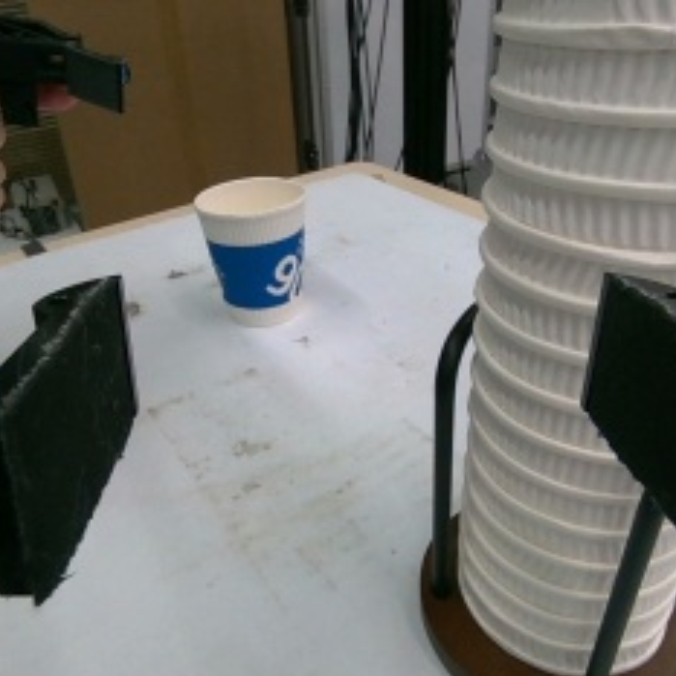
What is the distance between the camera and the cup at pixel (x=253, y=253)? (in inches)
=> 17 inches
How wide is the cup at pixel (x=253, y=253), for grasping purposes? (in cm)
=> 7 centimetres
